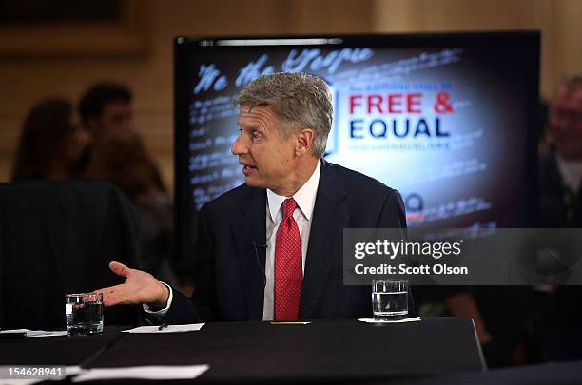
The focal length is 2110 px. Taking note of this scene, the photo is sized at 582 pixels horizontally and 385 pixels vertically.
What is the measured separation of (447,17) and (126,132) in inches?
75.8

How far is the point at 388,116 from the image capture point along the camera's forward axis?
23.4 ft

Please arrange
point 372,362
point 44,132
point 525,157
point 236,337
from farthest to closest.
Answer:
1. point 44,132
2. point 525,157
3. point 236,337
4. point 372,362

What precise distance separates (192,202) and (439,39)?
39.6 inches

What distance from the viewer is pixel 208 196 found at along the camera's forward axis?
282 inches

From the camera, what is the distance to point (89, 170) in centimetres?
930

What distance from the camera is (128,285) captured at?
15.4 feet

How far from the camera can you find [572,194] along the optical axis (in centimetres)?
792

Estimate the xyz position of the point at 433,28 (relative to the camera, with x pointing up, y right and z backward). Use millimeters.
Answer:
(814, 703, -10437)

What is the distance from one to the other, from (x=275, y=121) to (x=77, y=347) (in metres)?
1.24

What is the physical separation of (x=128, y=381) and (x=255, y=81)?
2003 millimetres

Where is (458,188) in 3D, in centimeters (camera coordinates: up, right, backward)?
(1, 57, -719)

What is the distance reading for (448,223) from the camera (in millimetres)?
7195

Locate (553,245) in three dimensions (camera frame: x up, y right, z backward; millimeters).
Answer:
(-180, 887, -7117)

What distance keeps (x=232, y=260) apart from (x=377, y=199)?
1.34ft

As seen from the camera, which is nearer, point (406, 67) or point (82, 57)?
point (406, 67)

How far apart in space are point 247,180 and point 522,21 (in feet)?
17.4

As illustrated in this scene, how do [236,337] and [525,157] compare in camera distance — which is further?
[525,157]

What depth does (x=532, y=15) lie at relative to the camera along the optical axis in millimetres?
10352

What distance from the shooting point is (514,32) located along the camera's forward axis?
7059mm

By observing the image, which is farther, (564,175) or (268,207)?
(564,175)

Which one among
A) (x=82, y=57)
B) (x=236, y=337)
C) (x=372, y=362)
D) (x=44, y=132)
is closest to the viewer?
(x=372, y=362)

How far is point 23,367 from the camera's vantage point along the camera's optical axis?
373 centimetres
